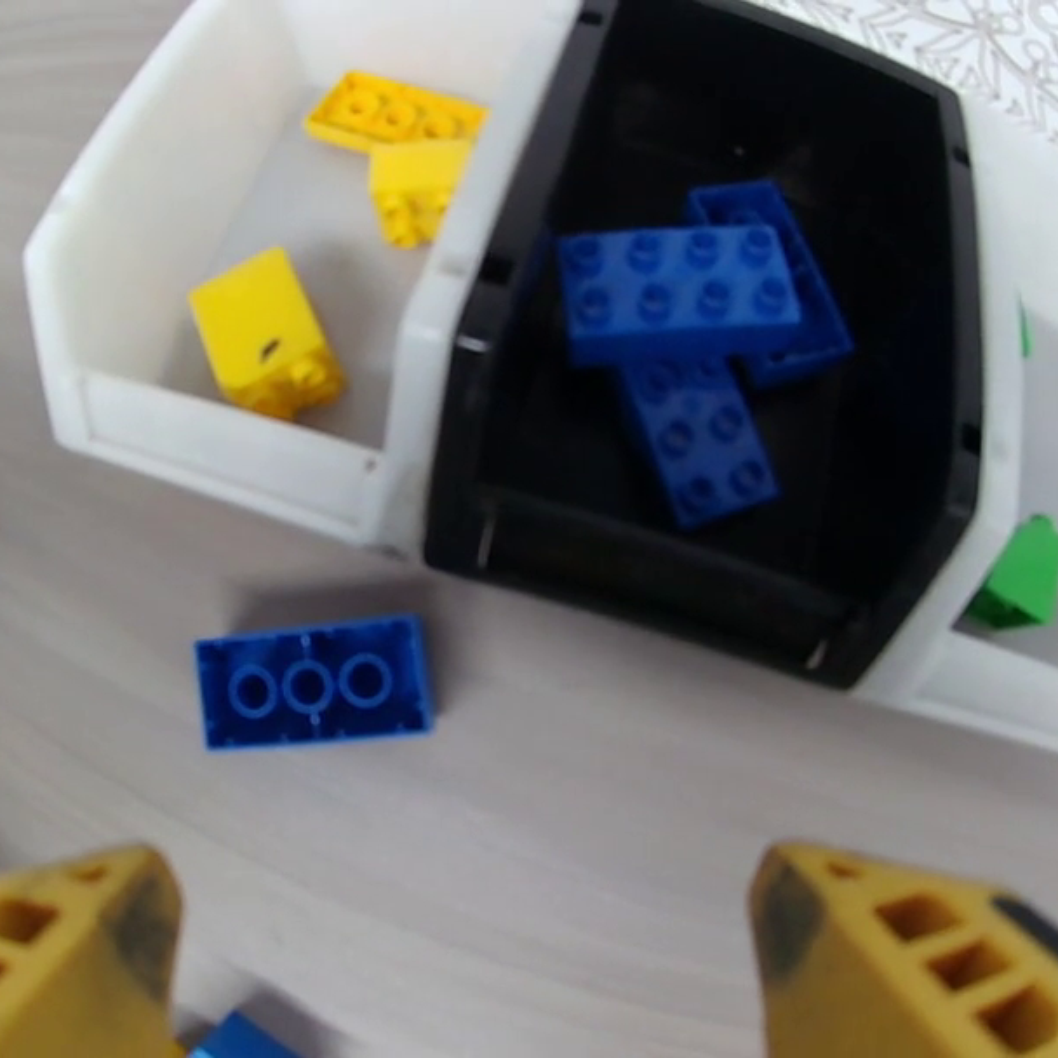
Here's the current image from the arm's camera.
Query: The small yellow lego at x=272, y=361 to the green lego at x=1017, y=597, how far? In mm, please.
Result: 223 millimetres
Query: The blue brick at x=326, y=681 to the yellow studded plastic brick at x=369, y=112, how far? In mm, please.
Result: 191 millimetres
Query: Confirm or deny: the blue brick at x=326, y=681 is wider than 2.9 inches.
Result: nope
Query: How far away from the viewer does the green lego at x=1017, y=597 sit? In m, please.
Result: 0.163 metres
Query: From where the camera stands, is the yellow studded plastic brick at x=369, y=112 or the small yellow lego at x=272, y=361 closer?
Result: the small yellow lego
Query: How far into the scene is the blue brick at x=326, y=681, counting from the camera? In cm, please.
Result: 18.9 centimetres
